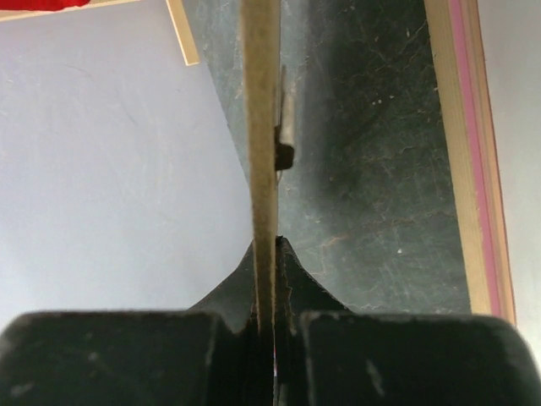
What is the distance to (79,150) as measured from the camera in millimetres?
629

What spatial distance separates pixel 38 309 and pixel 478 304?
26.17 inches

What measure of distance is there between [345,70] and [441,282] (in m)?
0.19

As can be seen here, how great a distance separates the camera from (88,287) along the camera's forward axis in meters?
0.65

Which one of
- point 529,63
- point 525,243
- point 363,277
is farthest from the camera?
point 363,277

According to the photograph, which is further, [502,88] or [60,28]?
[60,28]

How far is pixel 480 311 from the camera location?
23.4 centimetres

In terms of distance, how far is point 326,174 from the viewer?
1.286 ft

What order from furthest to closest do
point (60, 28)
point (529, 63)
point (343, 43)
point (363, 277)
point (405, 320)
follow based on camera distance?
1. point (60, 28)
2. point (363, 277)
3. point (343, 43)
4. point (529, 63)
5. point (405, 320)

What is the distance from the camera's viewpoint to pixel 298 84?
37.9 centimetres

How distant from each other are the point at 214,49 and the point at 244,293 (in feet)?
1.80

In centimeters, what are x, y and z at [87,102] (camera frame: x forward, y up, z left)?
(62.9, 17.2, 31.5)

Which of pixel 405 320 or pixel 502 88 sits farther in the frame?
pixel 502 88

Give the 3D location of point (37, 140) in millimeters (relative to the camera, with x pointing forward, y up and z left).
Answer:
(605, 103, 386)

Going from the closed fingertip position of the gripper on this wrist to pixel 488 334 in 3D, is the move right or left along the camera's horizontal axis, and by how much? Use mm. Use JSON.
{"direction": "right", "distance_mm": 19}

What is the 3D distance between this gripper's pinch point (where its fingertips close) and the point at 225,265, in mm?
606

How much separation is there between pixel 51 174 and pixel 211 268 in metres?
0.33

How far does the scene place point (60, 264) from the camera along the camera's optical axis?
0.63m

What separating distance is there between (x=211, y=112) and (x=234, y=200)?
17.6cm

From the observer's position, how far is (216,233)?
72.8 centimetres

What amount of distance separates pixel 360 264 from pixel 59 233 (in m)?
0.51

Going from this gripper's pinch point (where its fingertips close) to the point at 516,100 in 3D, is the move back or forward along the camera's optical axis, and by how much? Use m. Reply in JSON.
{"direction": "forward", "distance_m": 0.032}

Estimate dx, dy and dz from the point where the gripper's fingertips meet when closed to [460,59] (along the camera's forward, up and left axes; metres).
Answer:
(0.041, 0.093, -0.100)

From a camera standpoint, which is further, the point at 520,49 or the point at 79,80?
the point at 79,80

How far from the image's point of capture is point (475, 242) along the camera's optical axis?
222 millimetres

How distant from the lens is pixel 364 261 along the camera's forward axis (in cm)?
38.5

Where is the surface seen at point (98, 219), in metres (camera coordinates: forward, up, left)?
(0.647, -0.029, 0.304)
